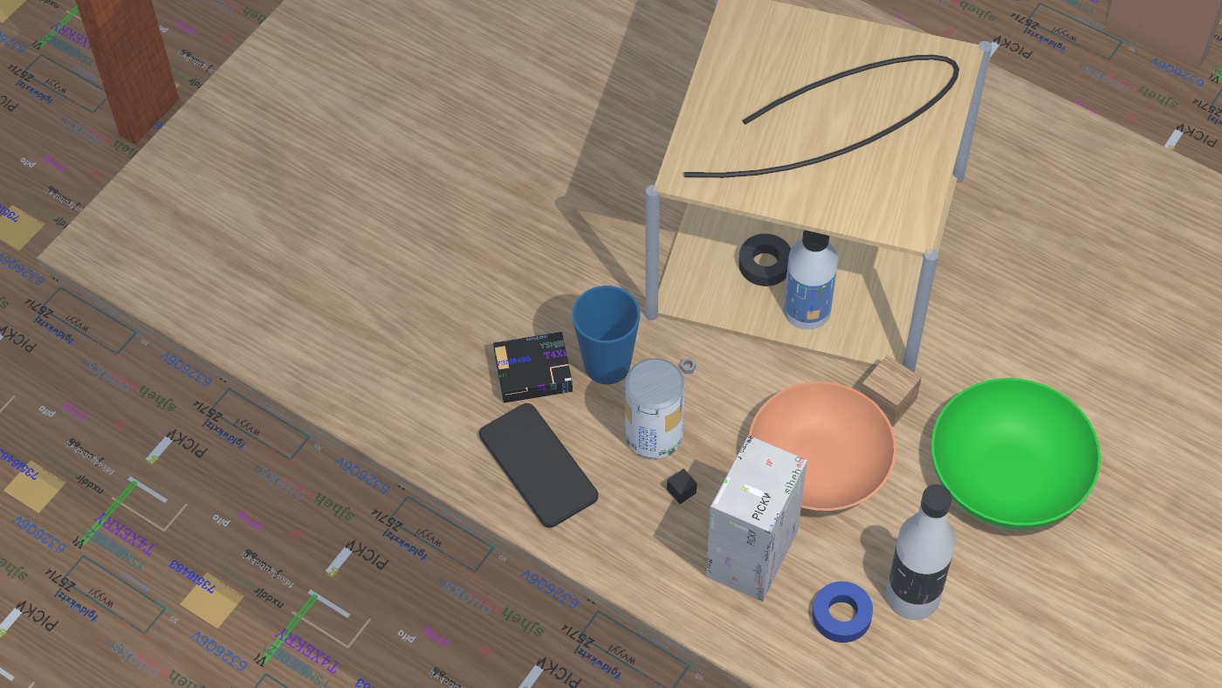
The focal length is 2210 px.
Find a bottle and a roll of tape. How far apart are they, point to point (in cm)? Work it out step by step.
Bottle: at (810, 281), depth ≈ 252.7 cm
Roll of tape: at (838, 627), depth ≈ 240.0 cm
Gap in the image plane ≈ 38.0 cm
Depth gap = 252.7 - 240.0 = 12.7 cm
Total distance = √(gap in the image plane² + depth gap²) = √(38.0² + 12.7²) = 40.1 cm
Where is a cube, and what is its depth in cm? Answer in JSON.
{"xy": [682, 486], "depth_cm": 248.8}
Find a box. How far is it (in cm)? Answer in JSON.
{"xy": [755, 517], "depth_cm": 230.3}
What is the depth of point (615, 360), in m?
2.531
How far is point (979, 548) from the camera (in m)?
2.469
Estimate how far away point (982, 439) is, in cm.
253.7
